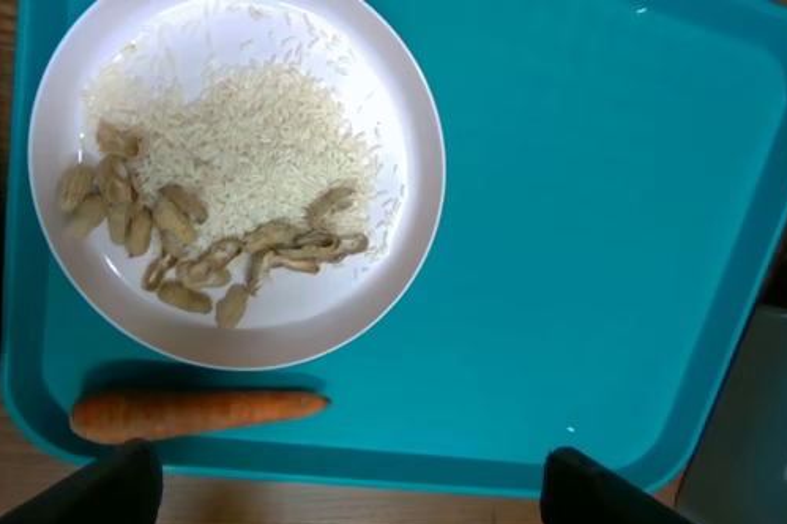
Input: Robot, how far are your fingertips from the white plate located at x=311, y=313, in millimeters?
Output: about 180 mm
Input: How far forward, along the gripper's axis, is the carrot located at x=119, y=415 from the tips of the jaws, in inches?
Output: about 5.0 in
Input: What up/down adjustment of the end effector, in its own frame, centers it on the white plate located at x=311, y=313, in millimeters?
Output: down 61 mm
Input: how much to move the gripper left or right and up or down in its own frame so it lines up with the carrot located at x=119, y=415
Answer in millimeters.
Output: left 115 mm / down 96 mm
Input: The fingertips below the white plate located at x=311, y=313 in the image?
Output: yes
